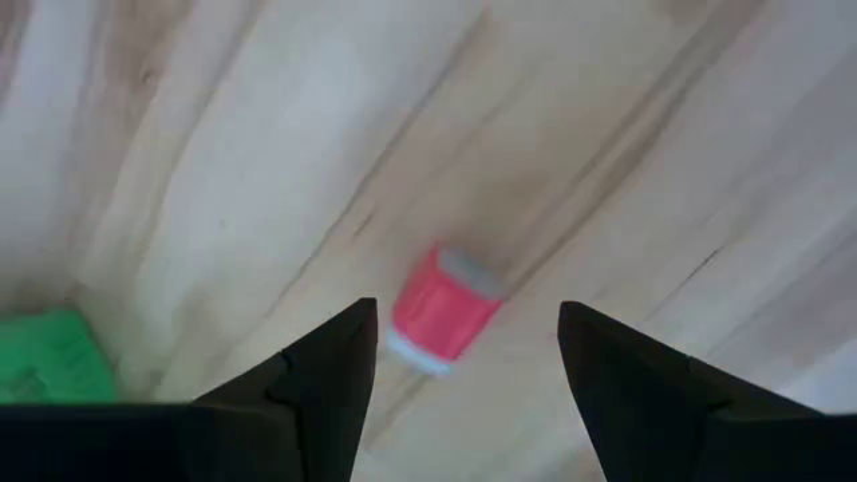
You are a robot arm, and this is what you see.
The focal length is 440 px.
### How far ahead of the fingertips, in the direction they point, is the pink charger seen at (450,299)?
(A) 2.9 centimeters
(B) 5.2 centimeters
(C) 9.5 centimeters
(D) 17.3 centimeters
(A) 2.9 centimeters

